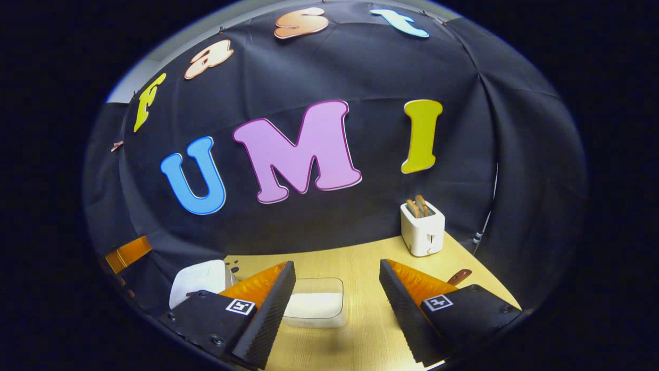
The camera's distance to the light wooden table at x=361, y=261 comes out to 59.4 cm.
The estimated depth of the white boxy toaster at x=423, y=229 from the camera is 48.2 cm.
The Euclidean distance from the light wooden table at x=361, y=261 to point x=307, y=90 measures 68.6 cm.
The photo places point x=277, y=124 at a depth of 45.3 cm.
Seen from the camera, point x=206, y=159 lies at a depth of 46.4 cm.
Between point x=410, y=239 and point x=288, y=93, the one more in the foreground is point x=288, y=93.
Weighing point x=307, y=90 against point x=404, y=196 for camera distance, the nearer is point x=307, y=90.
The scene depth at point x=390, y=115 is 46.7 cm.
